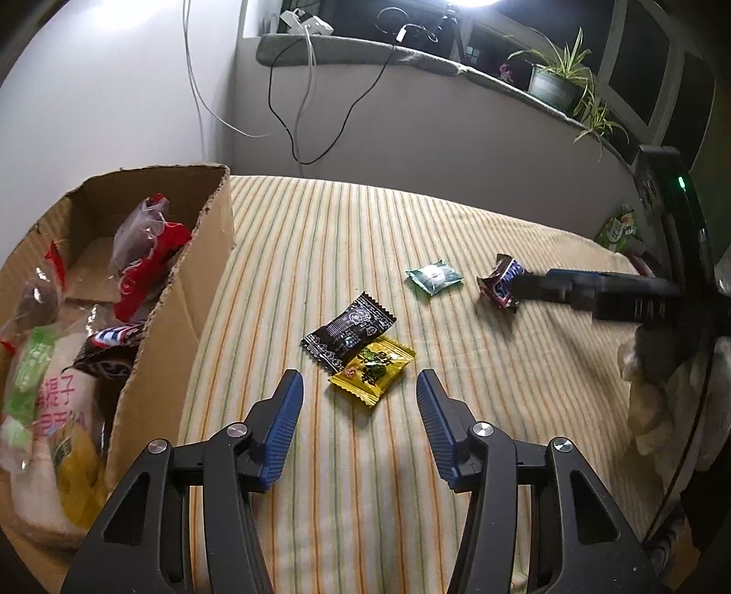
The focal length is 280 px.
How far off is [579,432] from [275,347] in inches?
8.48

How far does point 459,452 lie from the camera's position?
0.067 metres

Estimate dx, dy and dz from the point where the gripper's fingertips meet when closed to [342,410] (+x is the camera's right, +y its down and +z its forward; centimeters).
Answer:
(-0.8, 1.9, 0.4)

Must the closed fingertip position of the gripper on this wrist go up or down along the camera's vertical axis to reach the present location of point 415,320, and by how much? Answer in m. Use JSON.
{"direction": "up", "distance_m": 0.023}

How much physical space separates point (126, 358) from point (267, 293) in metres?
0.107

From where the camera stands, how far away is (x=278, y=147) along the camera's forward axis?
0.542 m

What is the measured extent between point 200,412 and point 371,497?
93 millimetres

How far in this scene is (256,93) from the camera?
438 millimetres

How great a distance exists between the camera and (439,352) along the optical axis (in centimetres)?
16.9

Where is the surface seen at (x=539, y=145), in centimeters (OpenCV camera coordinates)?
(45.7, -40.4, 52.3)

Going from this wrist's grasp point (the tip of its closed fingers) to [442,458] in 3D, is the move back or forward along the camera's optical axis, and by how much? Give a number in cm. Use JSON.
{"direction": "back", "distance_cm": 5.8}

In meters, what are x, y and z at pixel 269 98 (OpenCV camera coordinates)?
(-0.183, -0.415, 0.438)

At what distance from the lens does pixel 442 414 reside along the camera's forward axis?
0.082 meters

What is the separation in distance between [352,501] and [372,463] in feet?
0.071

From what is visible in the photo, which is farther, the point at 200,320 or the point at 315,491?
the point at 200,320

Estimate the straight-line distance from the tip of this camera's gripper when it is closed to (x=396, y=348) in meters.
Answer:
0.039

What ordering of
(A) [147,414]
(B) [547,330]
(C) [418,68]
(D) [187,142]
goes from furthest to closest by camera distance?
(C) [418,68]
(D) [187,142]
(B) [547,330]
(A) [147,414]

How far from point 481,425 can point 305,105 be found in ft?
2.032

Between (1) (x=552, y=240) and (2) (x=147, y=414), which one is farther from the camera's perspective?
(1) (x=552, y=240)

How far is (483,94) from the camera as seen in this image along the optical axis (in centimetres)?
44.7

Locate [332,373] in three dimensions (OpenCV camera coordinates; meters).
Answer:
(-0.015, 0.037, 0.147)

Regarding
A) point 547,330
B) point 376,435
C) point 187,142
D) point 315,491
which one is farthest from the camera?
point 187,142

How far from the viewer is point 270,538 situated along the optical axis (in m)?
0.086

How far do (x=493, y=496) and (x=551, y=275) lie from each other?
135 mm

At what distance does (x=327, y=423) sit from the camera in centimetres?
12.9

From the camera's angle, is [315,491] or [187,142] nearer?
[315,491]

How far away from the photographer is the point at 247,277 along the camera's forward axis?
0.182 meters
